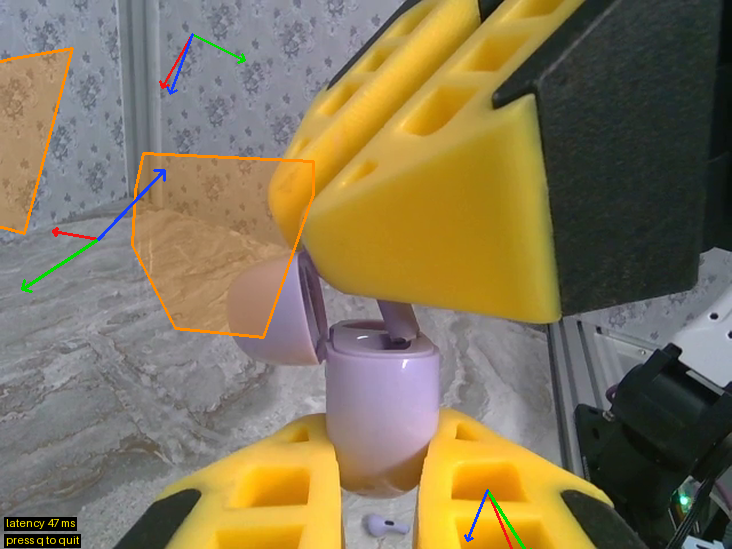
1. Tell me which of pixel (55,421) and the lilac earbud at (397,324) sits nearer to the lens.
the lilac earbud at (397,324)
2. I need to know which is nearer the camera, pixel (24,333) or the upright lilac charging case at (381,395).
the upright lilac charging case at (381,395)
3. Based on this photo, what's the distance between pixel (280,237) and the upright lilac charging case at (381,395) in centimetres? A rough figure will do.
72cm
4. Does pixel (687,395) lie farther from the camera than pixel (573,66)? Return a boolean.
true
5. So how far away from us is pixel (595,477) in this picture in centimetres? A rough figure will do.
40cm
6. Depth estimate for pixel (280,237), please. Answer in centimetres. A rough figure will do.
77cm
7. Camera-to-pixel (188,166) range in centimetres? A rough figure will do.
77cm
